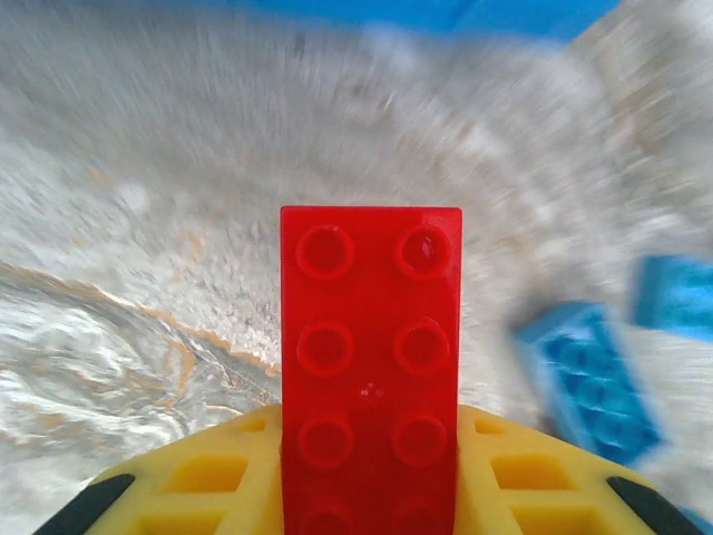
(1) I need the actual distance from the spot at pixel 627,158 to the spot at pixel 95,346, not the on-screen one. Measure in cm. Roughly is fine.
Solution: Approximately 23 centimeters.
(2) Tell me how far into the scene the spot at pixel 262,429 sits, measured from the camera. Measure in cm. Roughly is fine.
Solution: Approximately 8 centimeters.
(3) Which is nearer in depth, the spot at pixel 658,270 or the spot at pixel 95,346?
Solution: That's the spot at pixel 95,346.
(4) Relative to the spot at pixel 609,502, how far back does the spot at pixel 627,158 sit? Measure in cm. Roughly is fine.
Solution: 13 centimeters more distance.
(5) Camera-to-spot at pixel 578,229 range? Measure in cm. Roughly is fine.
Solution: Looks like 19 centimeters.
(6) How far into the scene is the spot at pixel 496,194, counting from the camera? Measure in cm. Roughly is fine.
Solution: Approximately 18 centimeters.
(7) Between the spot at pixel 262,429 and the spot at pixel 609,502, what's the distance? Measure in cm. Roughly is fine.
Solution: About 6 centimeters.
